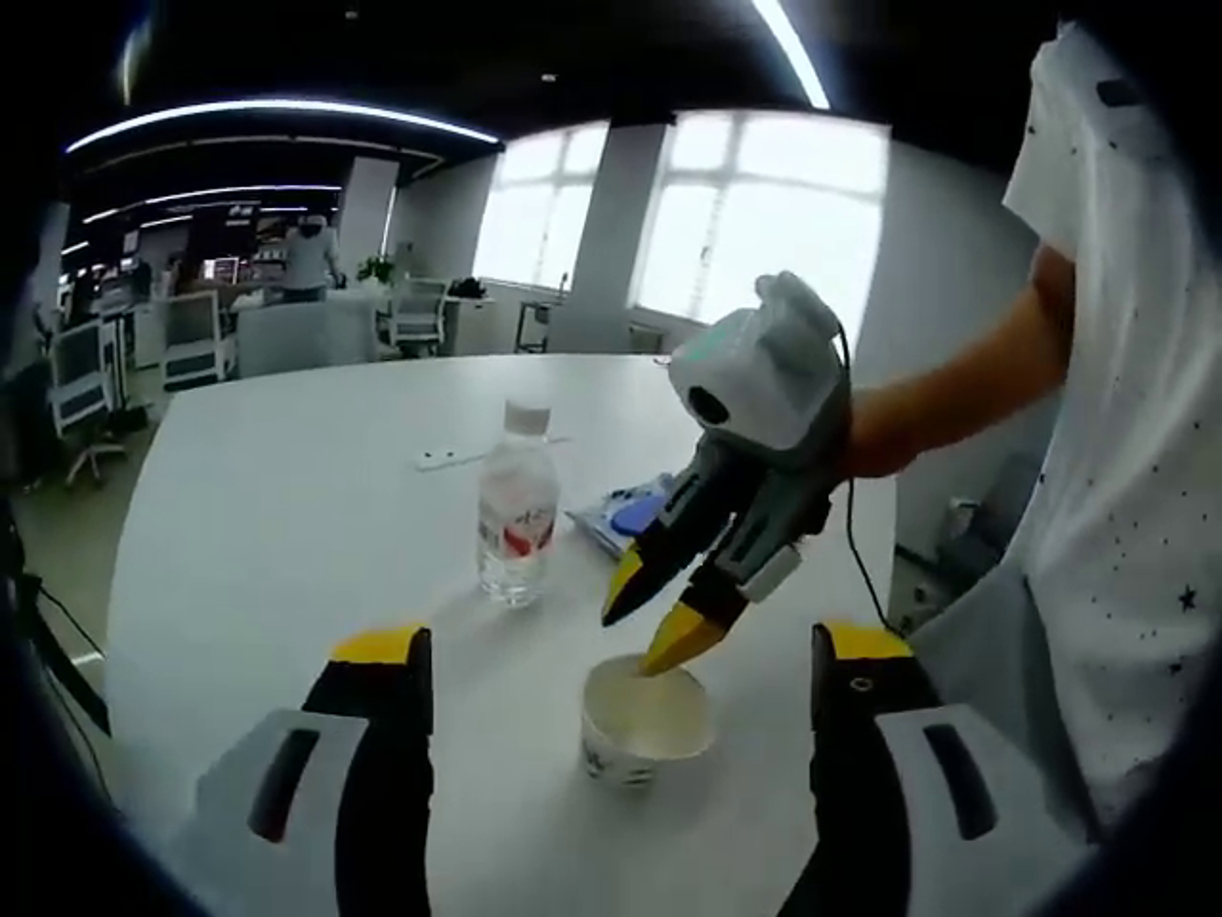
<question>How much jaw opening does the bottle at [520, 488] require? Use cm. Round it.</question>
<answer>6 centimetres</answer>
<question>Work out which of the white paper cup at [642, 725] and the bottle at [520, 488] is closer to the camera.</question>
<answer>The white paper cup</answer>
